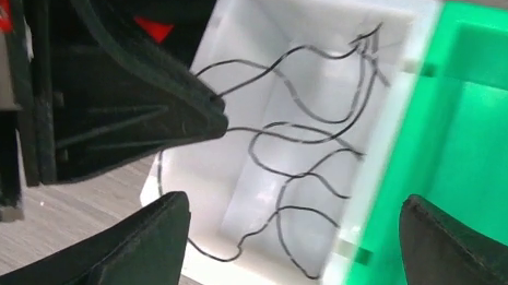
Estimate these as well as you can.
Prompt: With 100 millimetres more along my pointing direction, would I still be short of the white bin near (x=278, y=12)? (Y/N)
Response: Y

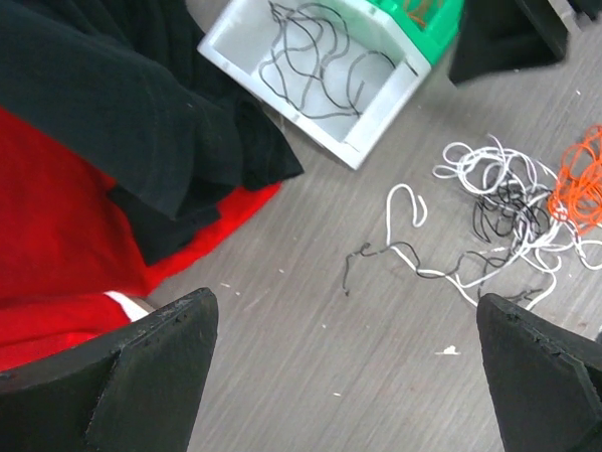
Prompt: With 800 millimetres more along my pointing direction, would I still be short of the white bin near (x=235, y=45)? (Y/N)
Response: N

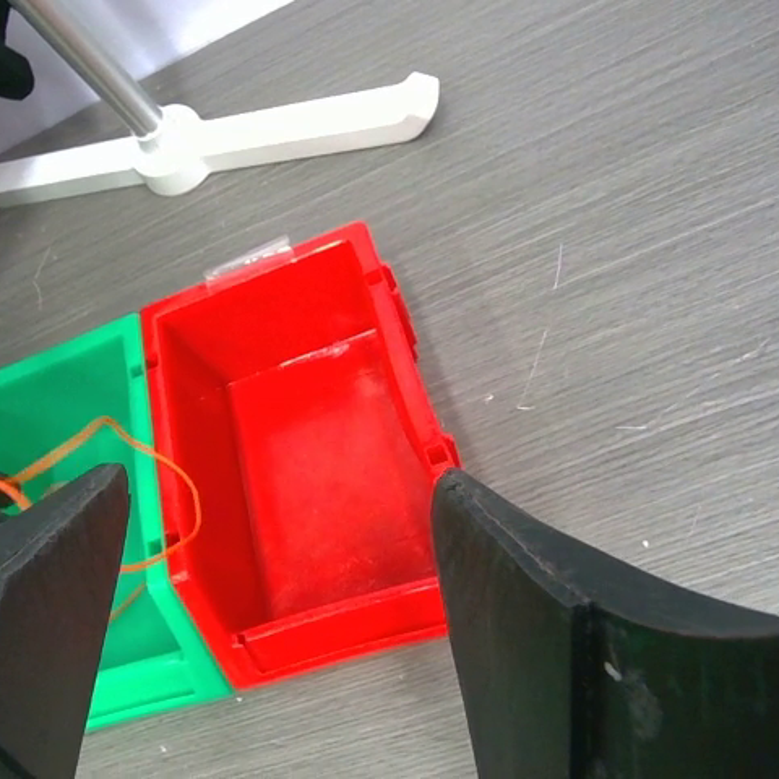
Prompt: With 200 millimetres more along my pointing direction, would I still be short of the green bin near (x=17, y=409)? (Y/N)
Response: N

